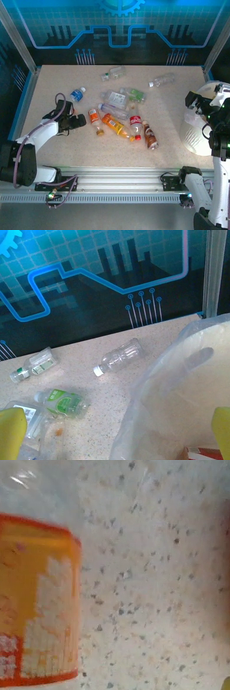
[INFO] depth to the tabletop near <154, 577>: 0.153 metres
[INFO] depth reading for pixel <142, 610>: 0.152 metres
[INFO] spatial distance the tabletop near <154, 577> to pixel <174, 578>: 0.009 metres
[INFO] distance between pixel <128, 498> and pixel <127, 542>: 0.018 metres
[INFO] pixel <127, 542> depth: 0.147 metres
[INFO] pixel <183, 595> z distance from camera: 0.159 metres
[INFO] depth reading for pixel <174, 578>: 0.157 metres
